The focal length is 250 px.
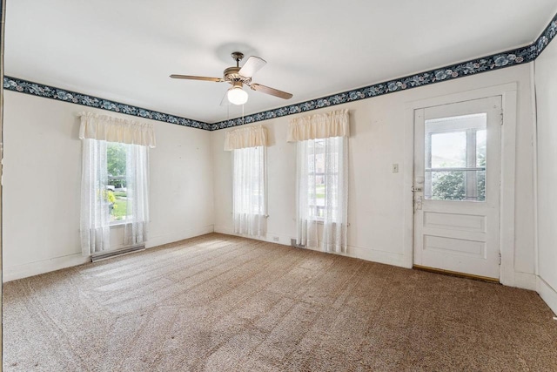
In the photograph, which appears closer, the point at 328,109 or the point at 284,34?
the point at 284,34

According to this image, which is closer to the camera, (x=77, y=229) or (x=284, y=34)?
(x=284, y=34)

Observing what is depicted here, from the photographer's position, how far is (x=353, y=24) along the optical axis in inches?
83.5

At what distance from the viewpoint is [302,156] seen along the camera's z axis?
4004 millimetres

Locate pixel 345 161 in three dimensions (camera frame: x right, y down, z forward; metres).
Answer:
(0.97, -0.35, 3.61)

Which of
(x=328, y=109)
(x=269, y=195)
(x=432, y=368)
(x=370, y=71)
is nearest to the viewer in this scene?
(x=432, y=368)

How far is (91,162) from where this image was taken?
3.52m

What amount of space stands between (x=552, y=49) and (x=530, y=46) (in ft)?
1.36

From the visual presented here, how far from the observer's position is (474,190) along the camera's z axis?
2.79m

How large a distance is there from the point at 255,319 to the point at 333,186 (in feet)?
7.19

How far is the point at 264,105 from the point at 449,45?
8.58 feet

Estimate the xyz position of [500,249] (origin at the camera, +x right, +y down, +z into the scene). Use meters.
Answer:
(2.36, 0.67, 2.65)

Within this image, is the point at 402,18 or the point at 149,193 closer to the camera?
the point at 402,18

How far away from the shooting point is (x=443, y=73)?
2918 millimetres

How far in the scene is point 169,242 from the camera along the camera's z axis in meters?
4.54

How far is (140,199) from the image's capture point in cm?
409

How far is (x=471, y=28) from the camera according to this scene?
2.19 metres

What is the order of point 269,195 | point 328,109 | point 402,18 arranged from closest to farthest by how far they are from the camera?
point 402,18
point 328,109
point 269,195

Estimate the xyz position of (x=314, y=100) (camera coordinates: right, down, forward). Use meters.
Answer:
(0.57, -1.34, 3.92)

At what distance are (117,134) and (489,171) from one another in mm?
4841

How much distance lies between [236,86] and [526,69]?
2918 mm

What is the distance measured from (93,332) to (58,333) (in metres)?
0.27

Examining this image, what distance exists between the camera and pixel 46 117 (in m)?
3.21
